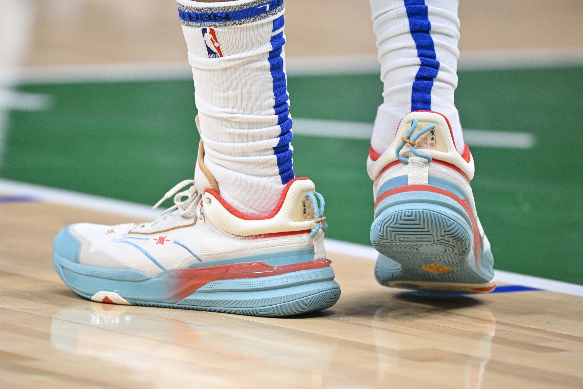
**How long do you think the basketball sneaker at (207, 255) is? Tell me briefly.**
Probably 0.294m.

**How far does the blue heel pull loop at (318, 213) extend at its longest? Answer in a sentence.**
I'd guess 0.046m.

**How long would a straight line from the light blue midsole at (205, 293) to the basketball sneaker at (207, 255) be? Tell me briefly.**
Approximately 0.042m.

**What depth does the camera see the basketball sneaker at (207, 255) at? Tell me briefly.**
1.170m, roughly.

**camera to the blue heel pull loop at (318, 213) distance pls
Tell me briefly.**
Approximately 1.160m.

